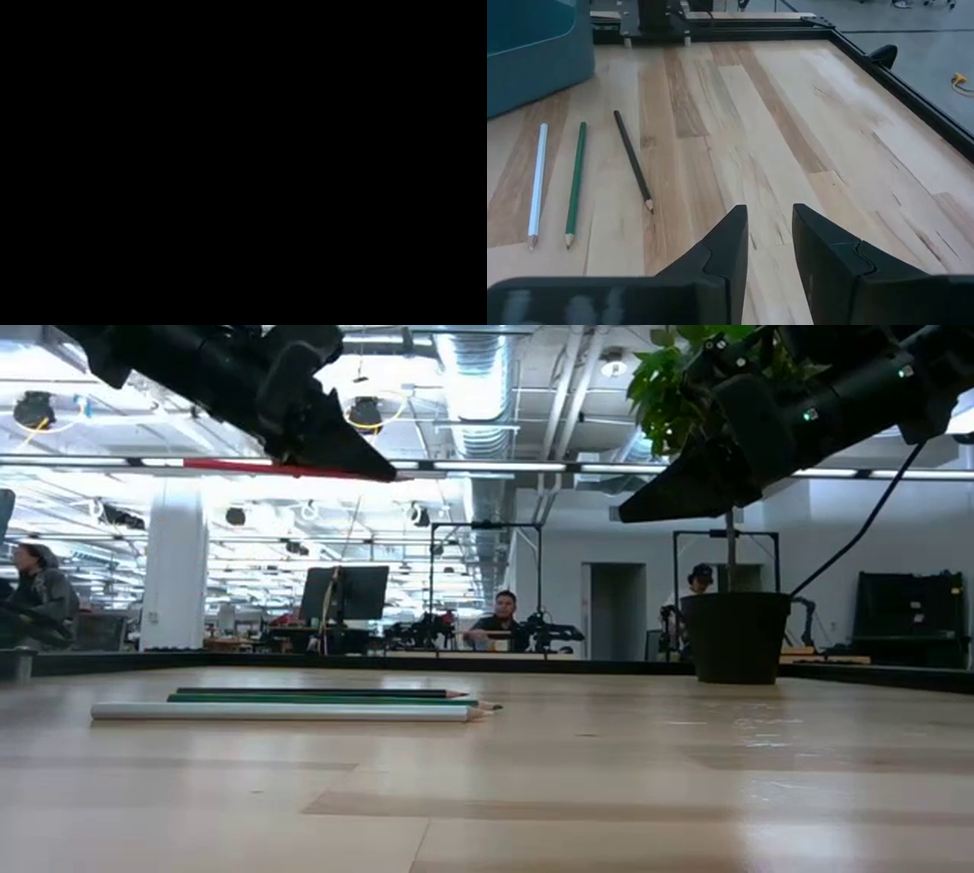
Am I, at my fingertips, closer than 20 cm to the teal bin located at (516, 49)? no
